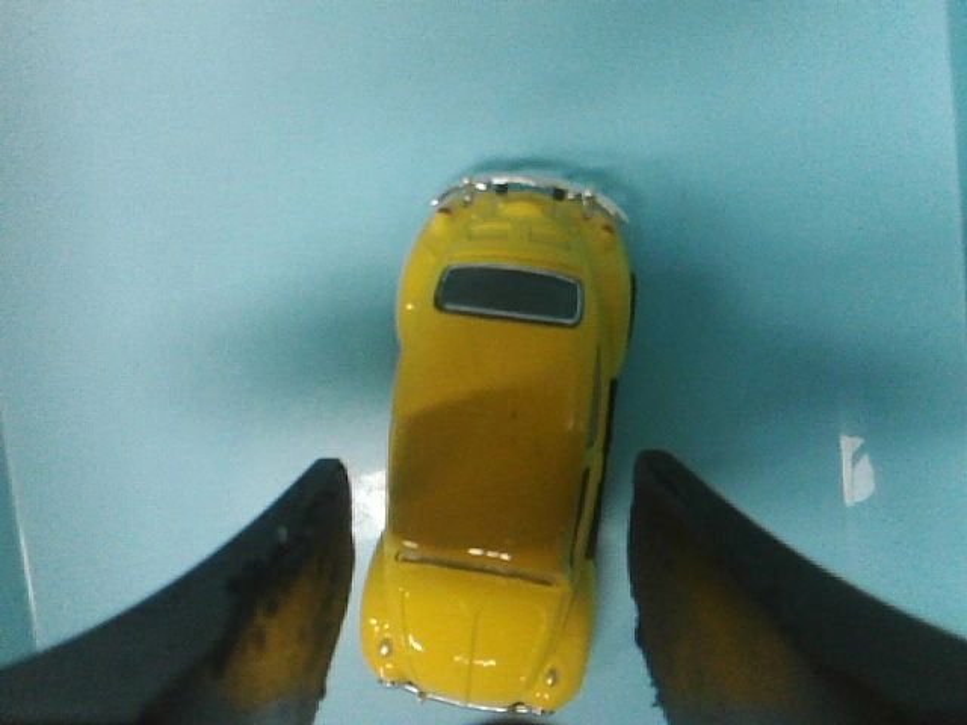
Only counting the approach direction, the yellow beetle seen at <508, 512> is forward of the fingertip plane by 1.2 centimetres.
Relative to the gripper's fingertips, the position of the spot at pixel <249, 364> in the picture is higher.
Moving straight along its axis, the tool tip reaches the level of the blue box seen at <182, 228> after 7.2 centimetres.
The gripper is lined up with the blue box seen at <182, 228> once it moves 6.8 centimetres left and 3.4 centimetres up.
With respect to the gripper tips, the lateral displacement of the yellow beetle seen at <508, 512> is 0.5 centimetres right.
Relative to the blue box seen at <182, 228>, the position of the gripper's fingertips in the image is lower.
